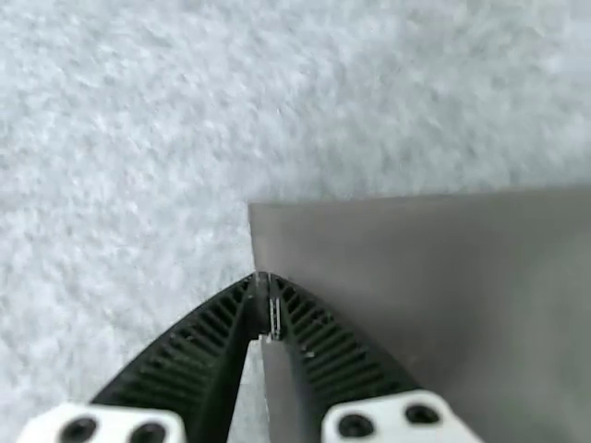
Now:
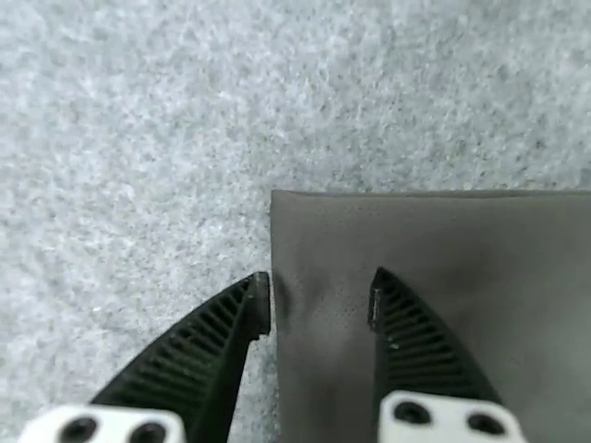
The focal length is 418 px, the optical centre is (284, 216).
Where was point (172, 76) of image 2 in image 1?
[167, 111]
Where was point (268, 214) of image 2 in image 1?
[249, 222]
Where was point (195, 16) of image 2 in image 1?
[185, 63]
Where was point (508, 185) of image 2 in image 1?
[449, 188]
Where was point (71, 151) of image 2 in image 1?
[85, 176]
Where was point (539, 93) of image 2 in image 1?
[468, 112]
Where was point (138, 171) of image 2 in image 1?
[142, 190]
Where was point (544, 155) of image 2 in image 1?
[477, 162]
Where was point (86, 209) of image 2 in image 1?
[98, 223]
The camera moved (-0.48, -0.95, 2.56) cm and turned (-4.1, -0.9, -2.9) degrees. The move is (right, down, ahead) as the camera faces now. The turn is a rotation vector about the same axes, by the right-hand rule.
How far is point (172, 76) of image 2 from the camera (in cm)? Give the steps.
Match in image 1: (167, 111)
Lens distortion: small
With the camera's turn undone = (167, 111) rotated by (4.1, 0.9, 2.9) degrees = (178, 73)
Parallax in x = 178 - 172 = 6 px, too small to triangulate
Depth by eye ≈ 12.0 cm
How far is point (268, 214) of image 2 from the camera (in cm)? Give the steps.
Match in image 1: (249, 222)
Lens distortion: small
With the camera's turn undone = (249, 222) rotated by (4.1, 0.9, 2.9) degrees = (256, 190)
Parallax in y = 190 - 214 = -24 px
Pixels from centre = 190 - 216 = -26 px
Depth = (focal length · move down - pixels from centre · move ahead) / parallax = (418 · (-0.95) - (-26) · 2.56) / (-24) = (-397.1 - (-66.56)) / (-24) = -330.54 / (-24) = 13.8 cm
